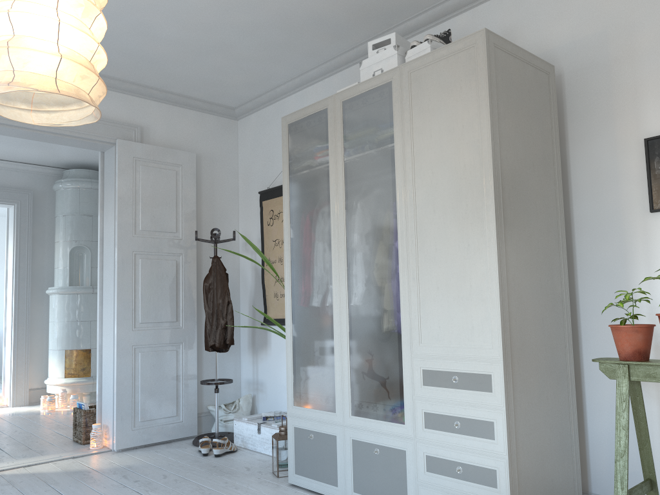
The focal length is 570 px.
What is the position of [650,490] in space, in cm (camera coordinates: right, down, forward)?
(126, 92, 225)

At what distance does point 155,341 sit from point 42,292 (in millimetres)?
3160

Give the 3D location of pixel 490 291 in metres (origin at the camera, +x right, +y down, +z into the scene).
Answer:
(0.66, 0.14, 2.36)

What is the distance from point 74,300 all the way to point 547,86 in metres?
5.59

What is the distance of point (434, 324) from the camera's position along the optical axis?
2.57 meters

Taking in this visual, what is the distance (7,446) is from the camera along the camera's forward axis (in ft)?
14.6

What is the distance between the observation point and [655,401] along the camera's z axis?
2.56 metres

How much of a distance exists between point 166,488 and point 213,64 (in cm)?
290

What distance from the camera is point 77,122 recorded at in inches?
70.4

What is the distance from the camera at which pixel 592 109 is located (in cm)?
282

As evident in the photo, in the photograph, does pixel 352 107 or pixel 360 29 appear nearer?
pixel 360 29

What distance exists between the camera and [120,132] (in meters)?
4.45

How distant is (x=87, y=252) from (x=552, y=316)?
5.64 m

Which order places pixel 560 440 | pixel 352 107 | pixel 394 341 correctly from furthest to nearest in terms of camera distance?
pixel 352 107 → pixel 394 341 → pixel 560 440

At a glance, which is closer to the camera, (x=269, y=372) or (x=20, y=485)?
(x=20, y=485)

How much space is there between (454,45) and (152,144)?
2.90 meters

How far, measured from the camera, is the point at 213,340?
4.39 meters

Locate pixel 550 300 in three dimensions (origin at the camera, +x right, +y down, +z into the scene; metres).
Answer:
(1.01, 0.19, 2.62)

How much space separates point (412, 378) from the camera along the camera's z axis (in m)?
2.64

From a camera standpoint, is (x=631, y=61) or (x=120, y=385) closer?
(x=631, y=61)

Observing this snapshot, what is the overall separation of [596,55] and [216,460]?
334 cm

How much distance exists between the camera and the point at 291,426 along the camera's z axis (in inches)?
130

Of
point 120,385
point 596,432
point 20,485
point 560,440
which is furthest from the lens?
point 120,385
